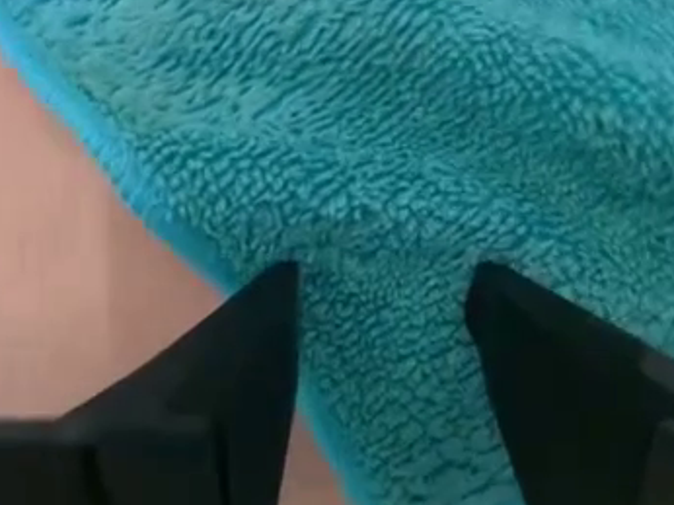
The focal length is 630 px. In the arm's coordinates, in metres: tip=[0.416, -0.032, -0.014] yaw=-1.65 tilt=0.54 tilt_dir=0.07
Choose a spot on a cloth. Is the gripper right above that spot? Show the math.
Cloth: at (378, 309)
Spot straight below the gripper: (388, 308)
Gap right in the image ≈ -0.002 m
Gap up in the image ≈ 0.000 m
Image right, in the arm's axes = (cos(yaw), sin(yaw)) = (cos(-1.65), sin(-1.65)) = (-0.079, -0.997)
Image up, in the arm's axes = (-sin(yaw), cos(yaw)) = (0.997, -0.079)
Move = gap right × image right + gap up × image up = -0.002 × (-0.079, -0.997) + 0.000 × (0.997, -0.079) = (0.000, 0.002) m
Goal = tip + move = (0.416, -0.032) + (0.000, 0.002) = (0.416, -0.030) m
Length of the move = √(0.000² + 0.002²) = 0.002 m
Lined up (within 0.02 m)? 0.002 < 0.02, so yes
